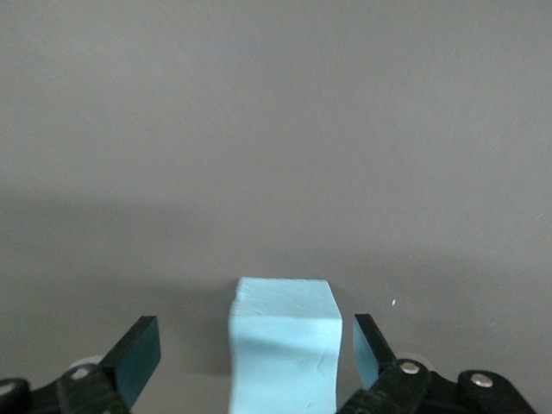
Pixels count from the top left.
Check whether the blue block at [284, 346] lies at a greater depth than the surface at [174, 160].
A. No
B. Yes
A. No

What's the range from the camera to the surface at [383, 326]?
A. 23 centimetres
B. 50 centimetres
A. 23 centimetres

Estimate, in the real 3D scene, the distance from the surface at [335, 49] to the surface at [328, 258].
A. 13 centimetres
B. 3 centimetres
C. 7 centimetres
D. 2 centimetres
A. 13 centimetres

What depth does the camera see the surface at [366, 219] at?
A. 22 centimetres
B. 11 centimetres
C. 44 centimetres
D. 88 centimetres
A. 22 centimetres

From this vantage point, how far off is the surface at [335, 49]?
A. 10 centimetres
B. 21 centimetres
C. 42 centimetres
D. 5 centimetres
B. 21 centimetres

